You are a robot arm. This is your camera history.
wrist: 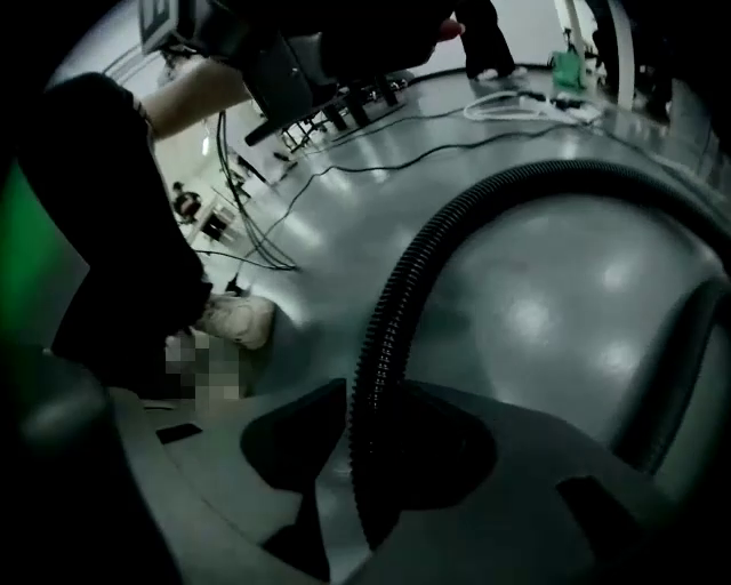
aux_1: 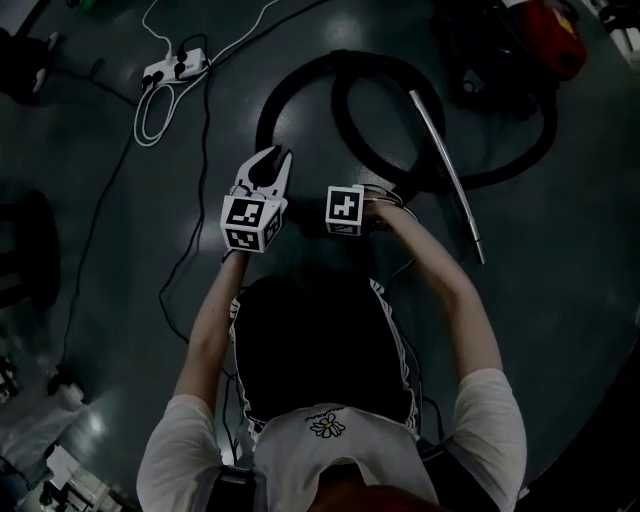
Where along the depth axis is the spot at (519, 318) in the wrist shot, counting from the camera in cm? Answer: 15.8 cm
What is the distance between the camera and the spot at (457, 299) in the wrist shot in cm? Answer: 20.0 cm
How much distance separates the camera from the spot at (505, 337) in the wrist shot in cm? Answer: 15.9 cm
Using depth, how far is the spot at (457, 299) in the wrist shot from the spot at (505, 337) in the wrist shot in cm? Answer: 7.1 cm
